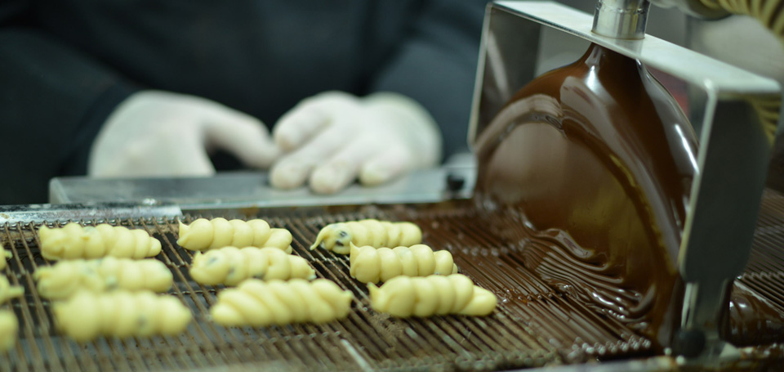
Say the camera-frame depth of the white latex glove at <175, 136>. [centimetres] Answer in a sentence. From where the picture was taken, the white latex glove at <175, 136> is about 75.9 centimetres away.
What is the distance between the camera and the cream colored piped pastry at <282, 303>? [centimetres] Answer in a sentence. Seen from the camera, the cream colored piped pastry at <282, 303> lies at a depth of 45.8 centimetres.
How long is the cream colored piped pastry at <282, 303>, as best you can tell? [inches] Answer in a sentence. Judging from the image, the cream colored piped pastry at <282, 303> is about 2.6 inches long.
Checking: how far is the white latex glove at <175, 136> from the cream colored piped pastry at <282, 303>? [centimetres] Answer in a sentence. The distance separating the white latex glove at <175, 136> and the cream colored piped pastry at <282, 303> is roughly 33.6 centimetres.
